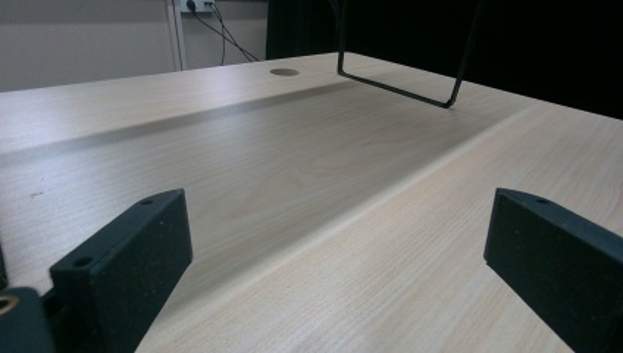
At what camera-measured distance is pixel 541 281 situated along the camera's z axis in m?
0.077

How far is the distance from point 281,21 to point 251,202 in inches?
52.00

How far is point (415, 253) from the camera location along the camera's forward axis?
0.612ft

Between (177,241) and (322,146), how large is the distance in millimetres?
225

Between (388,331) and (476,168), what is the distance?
207 mm

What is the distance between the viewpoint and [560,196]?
0.265 m

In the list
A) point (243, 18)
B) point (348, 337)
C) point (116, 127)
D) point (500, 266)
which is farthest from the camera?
point (243, 18)

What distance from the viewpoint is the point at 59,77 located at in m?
1.257

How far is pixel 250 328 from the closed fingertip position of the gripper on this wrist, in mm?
74

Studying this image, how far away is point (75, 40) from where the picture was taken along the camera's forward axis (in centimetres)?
124.1

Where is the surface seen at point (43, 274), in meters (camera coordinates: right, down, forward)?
(-0.129, 0.048, 0.154)

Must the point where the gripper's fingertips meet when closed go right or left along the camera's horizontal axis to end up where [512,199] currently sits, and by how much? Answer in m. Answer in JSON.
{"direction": "right", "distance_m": 0.044}

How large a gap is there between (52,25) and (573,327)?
63.70 inches

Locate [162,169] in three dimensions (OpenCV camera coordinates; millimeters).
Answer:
(-111, -4, 239)

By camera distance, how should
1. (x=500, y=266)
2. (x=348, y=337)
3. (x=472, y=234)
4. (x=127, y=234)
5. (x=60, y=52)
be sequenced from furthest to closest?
(x=60, y=52)
(x=472, y=234)
(x=348, y=337)
(x=500, y=266)
(x=127, y=234)

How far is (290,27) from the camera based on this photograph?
1.346 m

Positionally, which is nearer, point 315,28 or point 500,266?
point 500,266

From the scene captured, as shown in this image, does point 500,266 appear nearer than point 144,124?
Yes

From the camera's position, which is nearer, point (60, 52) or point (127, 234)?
point (127, 234)

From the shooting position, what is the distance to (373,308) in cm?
15.2

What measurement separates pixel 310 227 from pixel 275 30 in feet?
4.466

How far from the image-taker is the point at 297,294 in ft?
0.506

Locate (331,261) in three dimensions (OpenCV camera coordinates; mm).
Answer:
(12, 47, 175)

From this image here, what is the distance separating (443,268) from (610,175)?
0.867 ft

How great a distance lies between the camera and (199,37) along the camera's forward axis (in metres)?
1.560

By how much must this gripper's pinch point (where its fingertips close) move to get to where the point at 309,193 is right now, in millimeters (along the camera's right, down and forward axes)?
(-11, 6, 118)

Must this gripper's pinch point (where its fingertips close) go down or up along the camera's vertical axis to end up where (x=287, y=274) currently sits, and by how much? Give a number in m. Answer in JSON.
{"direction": "down", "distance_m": 0.044}
